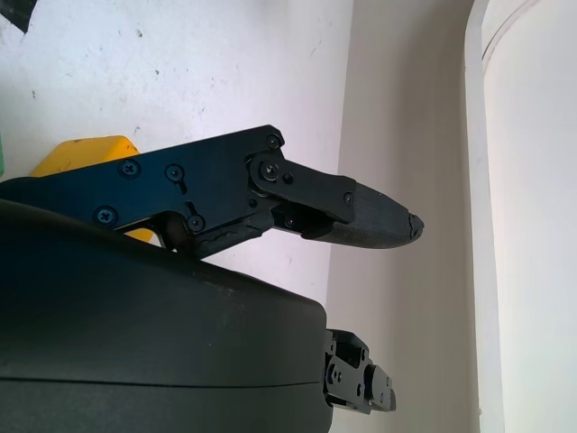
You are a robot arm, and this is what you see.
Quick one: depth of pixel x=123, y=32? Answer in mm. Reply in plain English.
In camera coordinates, pixel x=123, y=32 has a depth of 228 millimeters.
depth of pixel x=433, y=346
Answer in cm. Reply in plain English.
The depth of pixel x=433, y=346 is 72.0 centimeters.
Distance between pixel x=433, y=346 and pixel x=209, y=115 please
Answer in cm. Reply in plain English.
The distance separating pixel x=433, y=346 and pixel x=209, y=115 is roughly 64.5 centimeters.
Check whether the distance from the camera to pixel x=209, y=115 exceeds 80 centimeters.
no
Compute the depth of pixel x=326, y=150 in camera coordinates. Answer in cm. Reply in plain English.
Measured from the camera, pixel x=326, y=150 is 65.9 centimeters away.
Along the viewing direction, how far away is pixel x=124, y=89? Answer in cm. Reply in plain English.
The distance between the lens and pixel x=124, y=89 is 23.0 centimeters.
